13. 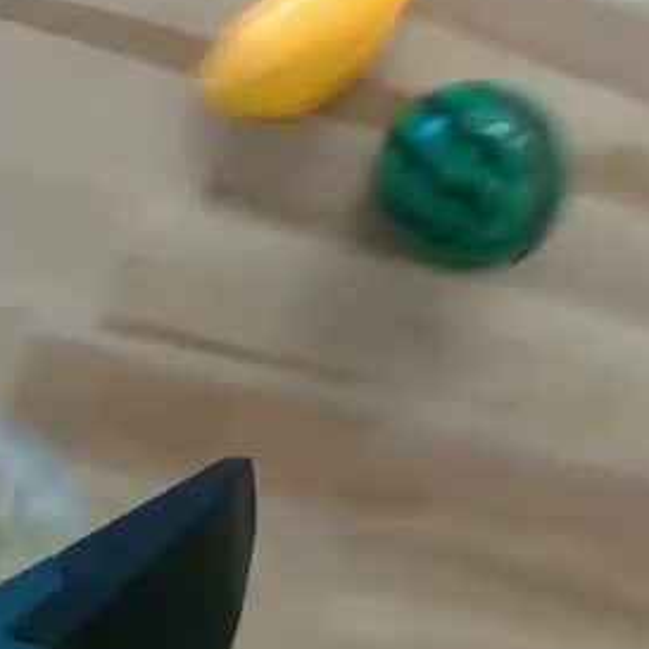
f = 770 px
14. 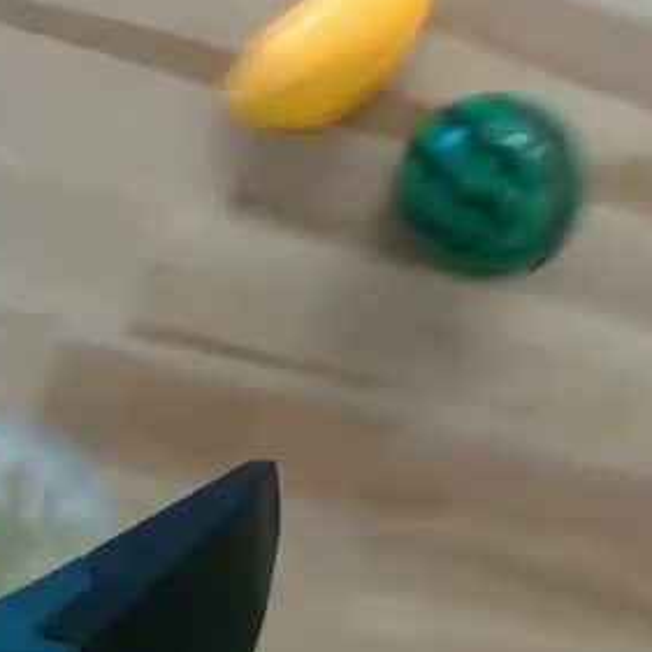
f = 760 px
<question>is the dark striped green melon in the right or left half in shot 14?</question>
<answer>Right.</answer>
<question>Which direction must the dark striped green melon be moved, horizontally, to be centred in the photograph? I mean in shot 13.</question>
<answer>Left.</answer>
